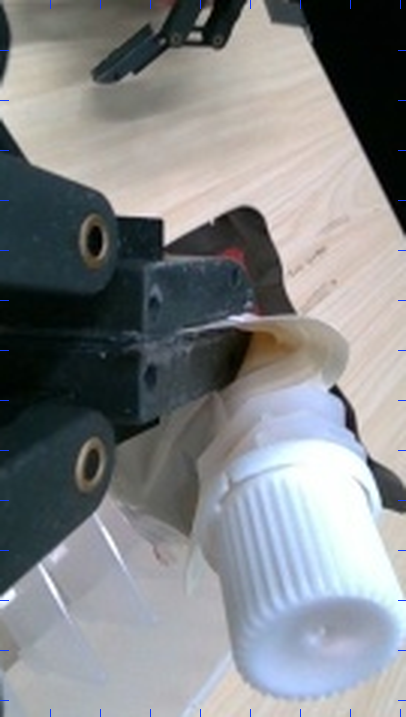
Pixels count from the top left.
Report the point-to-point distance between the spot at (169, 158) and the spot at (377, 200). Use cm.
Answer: 21.6 cm
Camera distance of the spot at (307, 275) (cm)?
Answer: 44.3 cm
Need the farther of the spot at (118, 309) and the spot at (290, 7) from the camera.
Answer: the spot at (290, 7)
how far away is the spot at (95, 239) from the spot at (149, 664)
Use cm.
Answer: 20.8 cm
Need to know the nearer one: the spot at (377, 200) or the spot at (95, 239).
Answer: the spot at (95, 239)
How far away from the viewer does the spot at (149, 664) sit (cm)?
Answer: 24.5 cm
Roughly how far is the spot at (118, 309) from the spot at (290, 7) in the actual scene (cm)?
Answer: 50.1 cm
